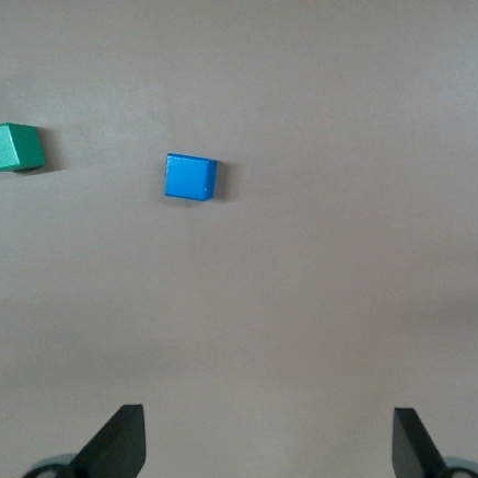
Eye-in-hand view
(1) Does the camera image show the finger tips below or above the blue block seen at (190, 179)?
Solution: below
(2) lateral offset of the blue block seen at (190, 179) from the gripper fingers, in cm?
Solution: left by 11.6
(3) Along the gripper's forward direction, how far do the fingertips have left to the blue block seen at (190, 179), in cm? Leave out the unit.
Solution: 35.0
